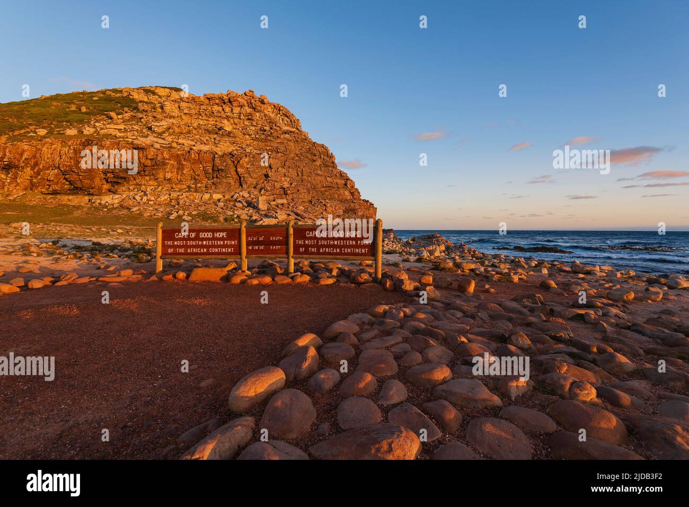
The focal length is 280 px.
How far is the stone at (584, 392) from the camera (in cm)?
328.9
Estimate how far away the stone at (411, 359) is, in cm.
409.4
